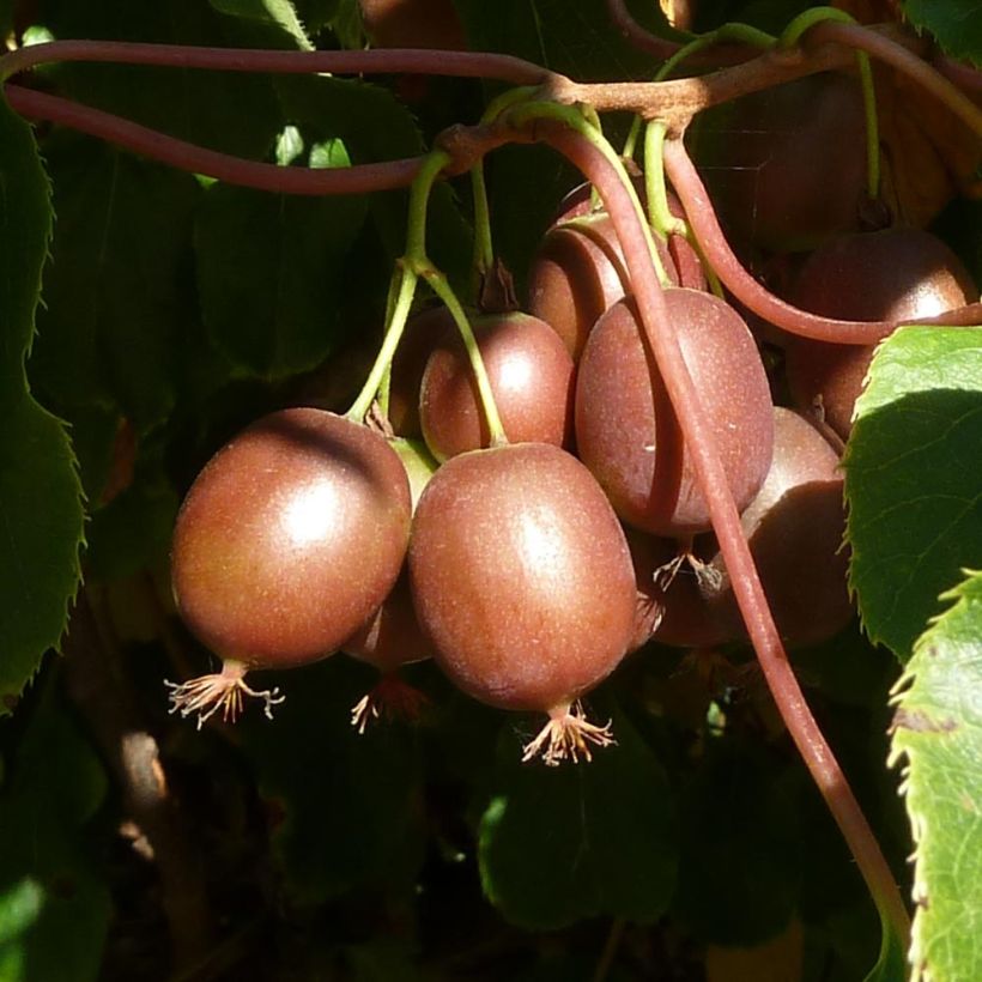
> Determine whether the ripe hardy kiwi @ (525, 585) is narrower than 10 millimetres.
[A] Yes
[B] No
B
> How far does the green stalk @ (402, 284) extend at its longest?
[A] 135 millimetres
[B] 62 millimetres
[C] 29 millimetres
C
> How long is the fruit stem @ (734, 538) from one end to the other?
[A] 79 millimetres
[B] 143 millimetres
A
> Figure out the length of the ripe hardy kiwi @ (525, 585).
[A] 14 millimetres
[B] 62 millimetres
[C] 30 millimetres
[D] 7 millimetres
C
> Could you work out the distance between the fruit stem @ (734, 538) and the ripe hardy kiwi @ (525, 585)?
[A] 30 millimetres
[B] 20 millimetres
[C] 44 millimetres
B
> Give me the depth of the fruit stem @ (734, 538).
[A] 626 millimetres
[B] 368 millimetres
[C] 1066 millimetres
[D] 216 millimetres
D
